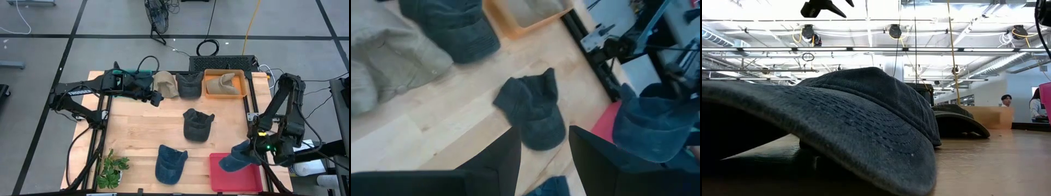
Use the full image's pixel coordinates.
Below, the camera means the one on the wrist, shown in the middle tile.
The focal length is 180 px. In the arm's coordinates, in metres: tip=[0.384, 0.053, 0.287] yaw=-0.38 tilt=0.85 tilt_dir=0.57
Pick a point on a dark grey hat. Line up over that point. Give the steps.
Dark grey hat: at (533, 109)
Spot straight below the gripper: (450, 147)
Error right in the image ~ 0.156 m
Error up in the image ~ 0.084 m
Image right, in the arm's axes = (cos(yaw), sin(yaw)) = (cos(-0.38), sin(-0.38)) = (0.929, -0.371)
Image up, in the arm's axes = (-sin(yaw), cos(yaw)) = (0.371, 0.929)
Move = error right * image right + error up * image up = 0.156 * (0.929, -0.371) + 0.084 * (0.371, 0.929) = (0.176, 0.020) m
Goal = tip + move = (0.384, 0.053) + (0.176, 0.020) = (0.560, 0.073) m
Distance to move = sqrt(0.176**2 + 0.020**2) = 0.177 m
Lined up already (within 0.02 m)? 0.177 >= 0.02, so no
